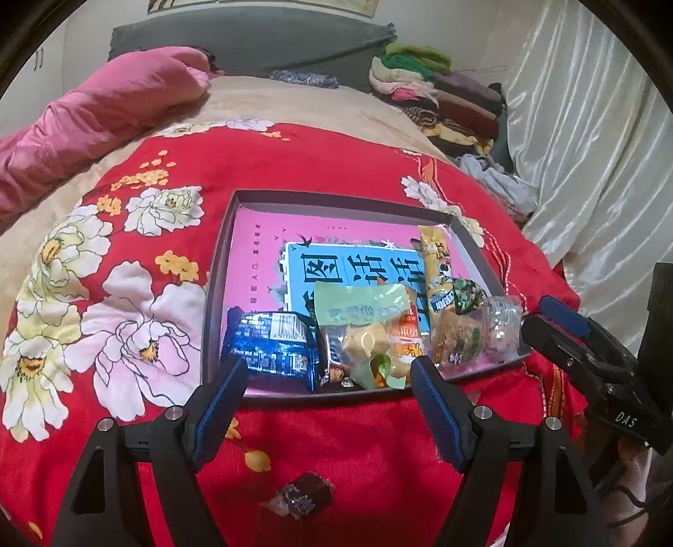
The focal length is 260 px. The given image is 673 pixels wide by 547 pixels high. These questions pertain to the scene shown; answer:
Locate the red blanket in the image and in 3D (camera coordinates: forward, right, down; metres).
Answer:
[294, 168], at (0.400, -0.067, -0.171)

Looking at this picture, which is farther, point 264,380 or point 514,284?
point 514,284

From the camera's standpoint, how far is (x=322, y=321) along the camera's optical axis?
188 mm

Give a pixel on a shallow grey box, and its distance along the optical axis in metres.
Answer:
(336, 200), 0.314 metres

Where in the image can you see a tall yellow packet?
[437,270]

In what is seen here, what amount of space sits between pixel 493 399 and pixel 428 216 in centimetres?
25.0

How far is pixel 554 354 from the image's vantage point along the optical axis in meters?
0.107

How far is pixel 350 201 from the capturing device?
0.318 m

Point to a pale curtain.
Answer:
[593,146]

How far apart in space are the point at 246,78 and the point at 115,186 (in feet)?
4.844

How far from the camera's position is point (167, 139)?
0.387 m

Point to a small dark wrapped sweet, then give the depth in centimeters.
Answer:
(303, 496), 11.3 centimeters

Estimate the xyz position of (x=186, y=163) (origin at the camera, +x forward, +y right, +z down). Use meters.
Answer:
(0.342, -0.234, -0.177)

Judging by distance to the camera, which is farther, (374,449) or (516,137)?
(516,137)

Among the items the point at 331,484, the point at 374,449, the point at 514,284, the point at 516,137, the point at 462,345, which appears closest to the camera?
the point at 331,484

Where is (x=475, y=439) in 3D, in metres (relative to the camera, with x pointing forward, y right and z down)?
(0.060, 0.043, 0.049)

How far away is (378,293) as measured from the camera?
0.711ft

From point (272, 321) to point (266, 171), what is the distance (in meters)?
0.278

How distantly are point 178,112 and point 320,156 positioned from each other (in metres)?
0.540

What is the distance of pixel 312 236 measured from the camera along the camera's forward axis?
0.950ft

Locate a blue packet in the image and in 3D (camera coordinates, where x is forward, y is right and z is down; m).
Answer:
(269, 343), at (0.170, -0.046, 0.047)

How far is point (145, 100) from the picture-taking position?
405mm

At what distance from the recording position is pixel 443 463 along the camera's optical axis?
16.0cm
